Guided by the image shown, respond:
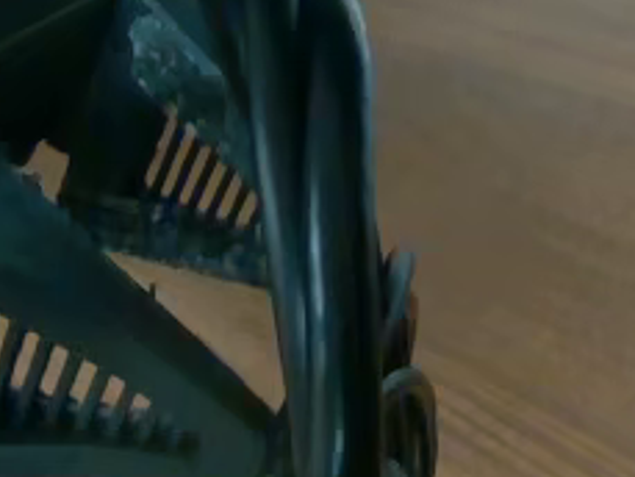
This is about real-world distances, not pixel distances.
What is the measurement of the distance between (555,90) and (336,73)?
1.958ft

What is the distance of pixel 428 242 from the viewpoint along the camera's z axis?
1.939 feet

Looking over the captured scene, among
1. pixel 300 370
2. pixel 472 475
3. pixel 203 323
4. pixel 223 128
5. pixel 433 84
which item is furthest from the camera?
pixel 433 84

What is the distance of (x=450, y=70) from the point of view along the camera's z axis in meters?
0.685

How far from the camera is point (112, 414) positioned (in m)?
0.149

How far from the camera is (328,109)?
0.260 ft

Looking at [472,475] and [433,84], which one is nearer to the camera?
[472,475]

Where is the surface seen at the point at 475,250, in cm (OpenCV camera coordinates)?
(10.2, 0.7, 57.6)

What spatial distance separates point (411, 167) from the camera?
63.6cm

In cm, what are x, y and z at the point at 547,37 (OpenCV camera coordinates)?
(17.8, -15.6, 68.1)

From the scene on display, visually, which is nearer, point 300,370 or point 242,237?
point 300,370

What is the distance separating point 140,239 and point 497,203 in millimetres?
418

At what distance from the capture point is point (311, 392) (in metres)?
0.079

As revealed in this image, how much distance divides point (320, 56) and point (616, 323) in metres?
0.477

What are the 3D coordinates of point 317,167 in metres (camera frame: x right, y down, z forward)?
(0.000, -0.006, 0.079)

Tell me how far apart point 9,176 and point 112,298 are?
0.024 metres

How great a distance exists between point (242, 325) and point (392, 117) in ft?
0.651

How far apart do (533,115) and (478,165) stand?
58 millimetres

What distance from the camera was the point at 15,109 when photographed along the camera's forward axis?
0.167 metres

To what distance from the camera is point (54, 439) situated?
0.487 ft

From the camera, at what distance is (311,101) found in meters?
0.080

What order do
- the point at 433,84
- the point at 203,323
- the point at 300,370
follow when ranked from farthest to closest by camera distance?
1. the point at 433,84
2. the point at 203,323
3. the point at 300,370

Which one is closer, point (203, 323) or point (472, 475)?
point (472, 475)
